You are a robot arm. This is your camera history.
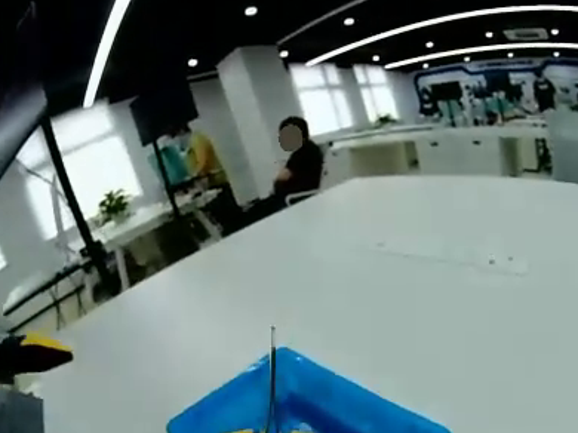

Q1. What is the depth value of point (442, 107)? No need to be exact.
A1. 455 centimetres

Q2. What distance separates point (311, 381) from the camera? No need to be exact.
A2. 22 centimetres

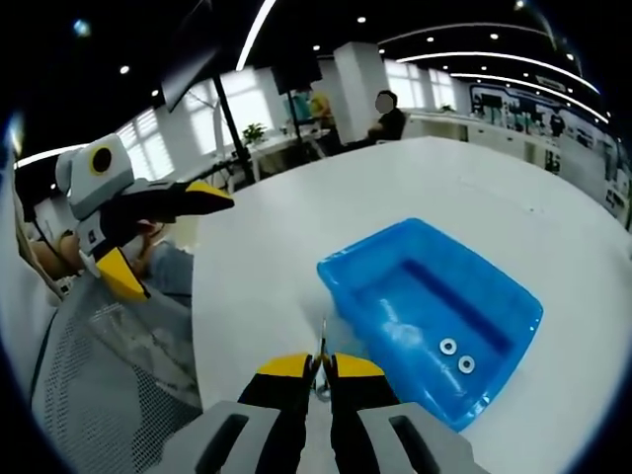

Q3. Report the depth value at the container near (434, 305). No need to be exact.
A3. 18 centimetres

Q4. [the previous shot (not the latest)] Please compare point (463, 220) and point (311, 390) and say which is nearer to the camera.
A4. point (311, 390)

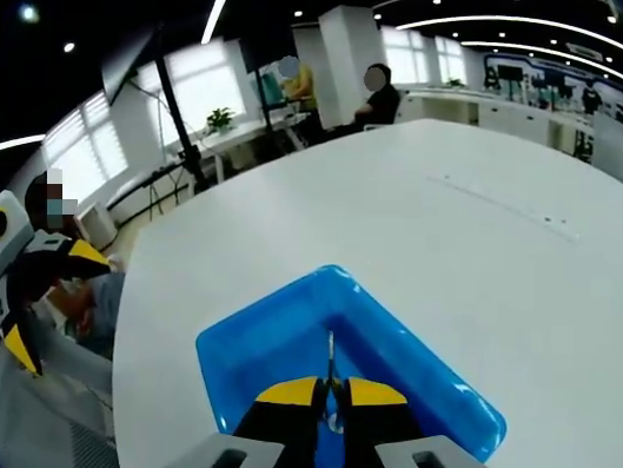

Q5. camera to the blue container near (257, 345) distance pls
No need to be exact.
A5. 18 centimetres

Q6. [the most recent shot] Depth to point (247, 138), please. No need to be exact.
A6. 190 centimetres

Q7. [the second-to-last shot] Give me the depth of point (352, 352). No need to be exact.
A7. 16 centimetres

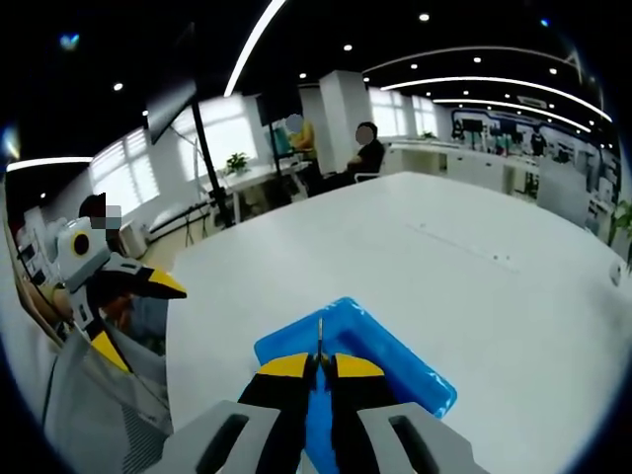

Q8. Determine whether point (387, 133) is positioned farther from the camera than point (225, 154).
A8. yes

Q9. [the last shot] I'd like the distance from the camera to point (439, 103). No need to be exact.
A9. 452 centimetres

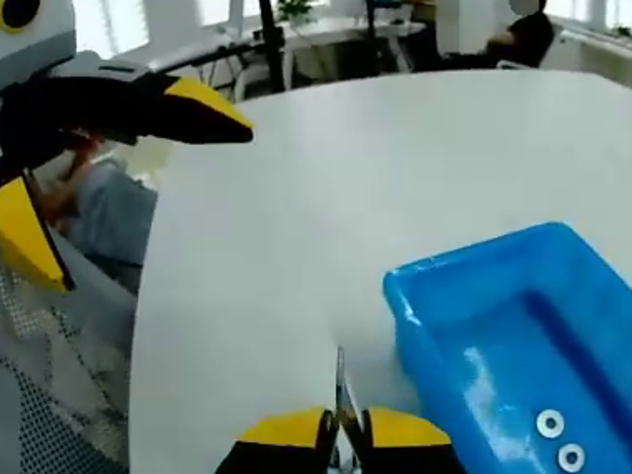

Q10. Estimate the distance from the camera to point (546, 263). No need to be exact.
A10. 18 centimetres

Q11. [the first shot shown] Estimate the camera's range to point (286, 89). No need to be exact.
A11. 411 centimetres

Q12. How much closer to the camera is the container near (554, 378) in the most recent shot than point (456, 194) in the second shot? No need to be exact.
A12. 19 centimetres

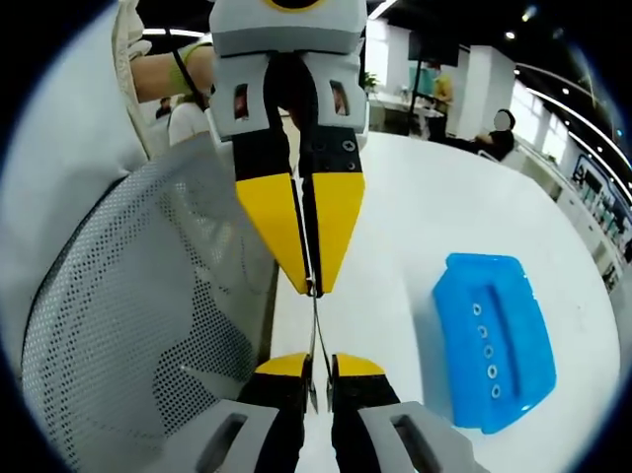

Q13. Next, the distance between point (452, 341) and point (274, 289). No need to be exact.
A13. 20 centimetres

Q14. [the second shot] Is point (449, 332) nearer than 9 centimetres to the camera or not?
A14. no

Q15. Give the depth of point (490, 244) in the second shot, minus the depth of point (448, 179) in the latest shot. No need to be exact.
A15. -17 centimetres

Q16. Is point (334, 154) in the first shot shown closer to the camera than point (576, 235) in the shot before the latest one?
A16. no

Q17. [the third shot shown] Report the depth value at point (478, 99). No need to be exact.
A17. 187 centimetres

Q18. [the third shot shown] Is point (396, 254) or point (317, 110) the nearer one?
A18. point (396, 254)

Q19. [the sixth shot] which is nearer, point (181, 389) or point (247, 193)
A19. point (247, 193)

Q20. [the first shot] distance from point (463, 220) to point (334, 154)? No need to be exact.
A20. 251 centimetres

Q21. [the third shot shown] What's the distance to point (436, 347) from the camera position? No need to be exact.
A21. 16 centimetres

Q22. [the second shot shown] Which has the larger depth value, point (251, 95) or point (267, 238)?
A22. point (251, 95)

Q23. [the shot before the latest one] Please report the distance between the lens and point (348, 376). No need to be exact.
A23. 18 centimetres

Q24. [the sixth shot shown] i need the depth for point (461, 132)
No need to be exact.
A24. 277 centimetres

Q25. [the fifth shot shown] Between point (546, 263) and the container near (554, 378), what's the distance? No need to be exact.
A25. 7 centimetres

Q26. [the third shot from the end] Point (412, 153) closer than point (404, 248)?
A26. no

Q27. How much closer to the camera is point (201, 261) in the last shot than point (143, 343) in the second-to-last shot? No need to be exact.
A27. 5 centimetres

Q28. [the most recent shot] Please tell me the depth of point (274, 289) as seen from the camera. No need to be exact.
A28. 23 centimetres

